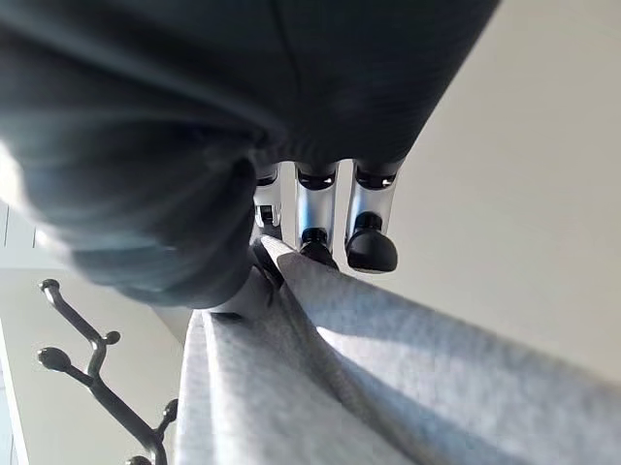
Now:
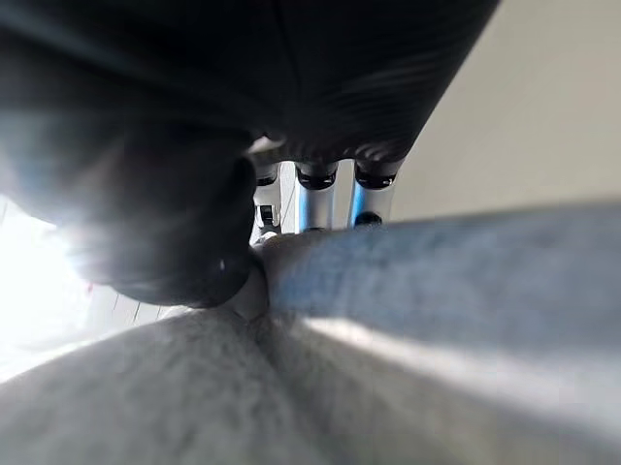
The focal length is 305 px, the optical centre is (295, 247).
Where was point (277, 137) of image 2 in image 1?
on the gripper
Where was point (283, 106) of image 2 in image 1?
on the gripper
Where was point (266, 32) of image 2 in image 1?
on the gripper
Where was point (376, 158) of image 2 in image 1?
on the gripper
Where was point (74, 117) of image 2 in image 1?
on the gripper
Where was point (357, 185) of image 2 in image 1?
on the gripper
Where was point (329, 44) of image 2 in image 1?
on the gripper
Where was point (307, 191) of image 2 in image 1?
on the gripper
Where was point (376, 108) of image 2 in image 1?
on the gripper
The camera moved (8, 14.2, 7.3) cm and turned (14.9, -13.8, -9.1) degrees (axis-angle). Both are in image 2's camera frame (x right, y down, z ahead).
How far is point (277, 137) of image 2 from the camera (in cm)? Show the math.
Match in image 1: it moves with the camera, so can't triangulate
Depth by eye: about 7.6 cm
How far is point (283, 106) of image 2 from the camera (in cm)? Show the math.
Match in image 1: it moves with the camera, so can't triangulate
Depth by eye: about 6.3 cm
